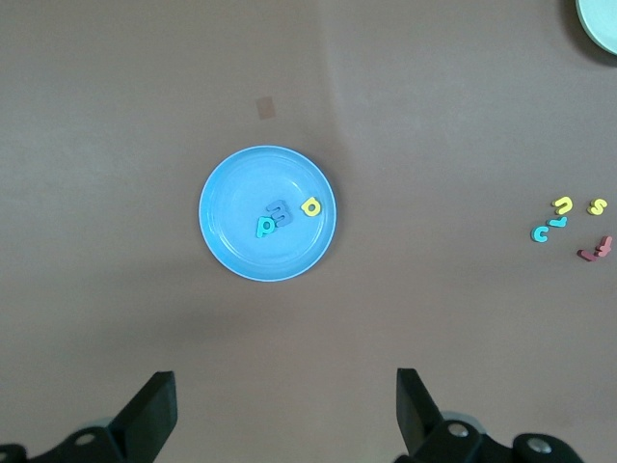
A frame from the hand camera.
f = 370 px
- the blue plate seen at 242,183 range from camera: 55 cm
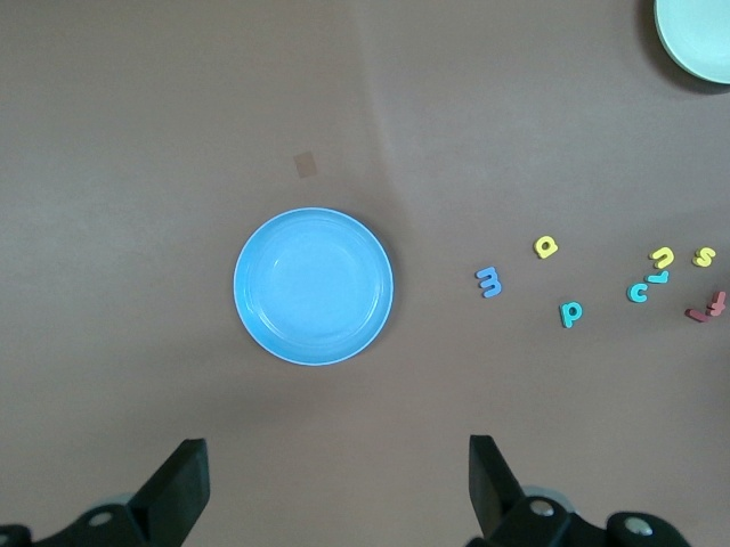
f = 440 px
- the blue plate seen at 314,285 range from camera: 57 cm
